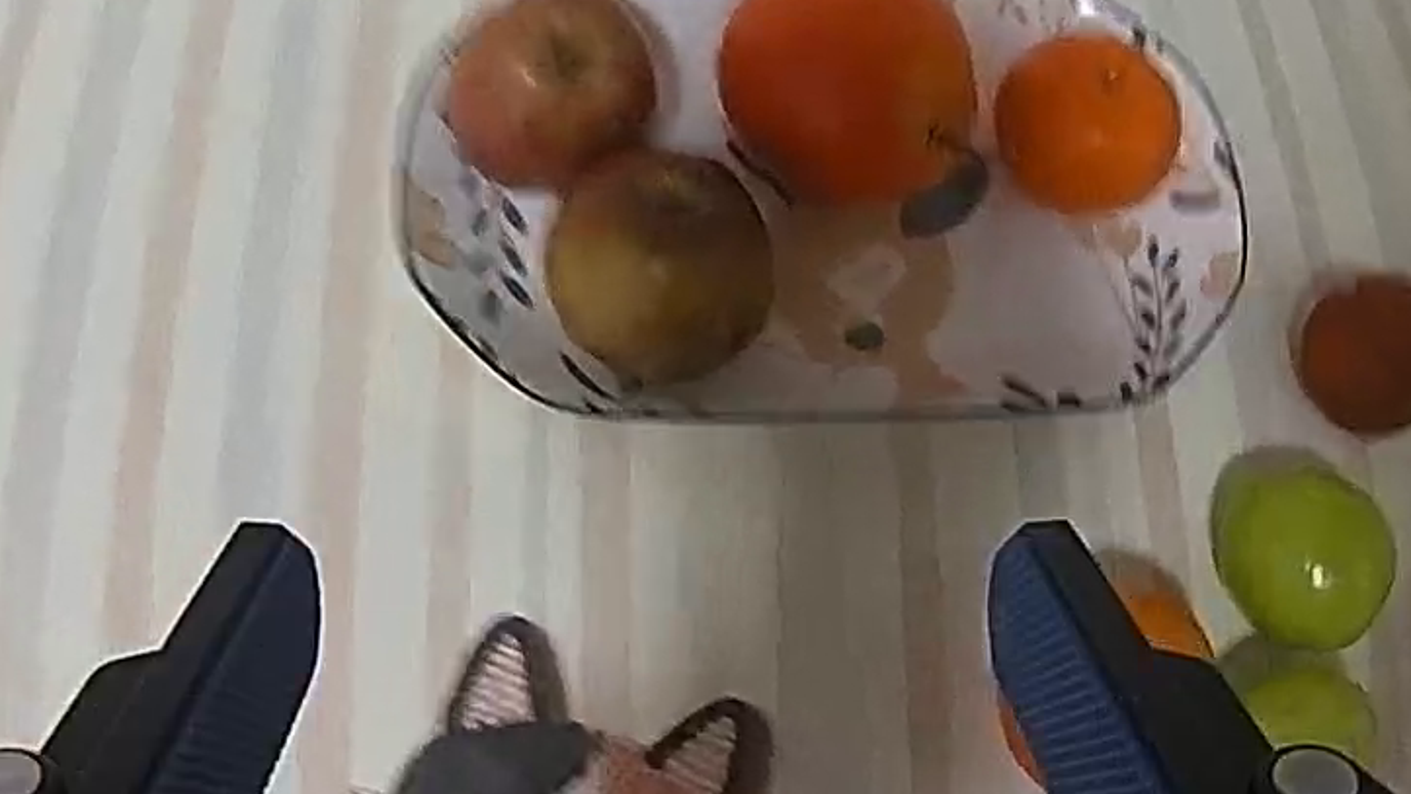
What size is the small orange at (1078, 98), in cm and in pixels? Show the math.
True span: about 5.9 cm
Endpoints: (1055, 35), (1120, 210)
Span in pixels = sqrt((1120 - 1055)^2 + (210 - 35)^2) = 187 px
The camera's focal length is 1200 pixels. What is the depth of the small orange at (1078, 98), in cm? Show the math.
Depth = focal length * true span / span in pixels = 1200 * 5.9 / 187 = 37.9 cm
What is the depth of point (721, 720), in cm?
32.3
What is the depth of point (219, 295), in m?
0.370
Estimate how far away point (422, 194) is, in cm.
36.2
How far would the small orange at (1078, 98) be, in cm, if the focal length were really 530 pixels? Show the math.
Depth = focal length * true span / span in pixels = 530 * 5.9 / 187 = 16.7 cm
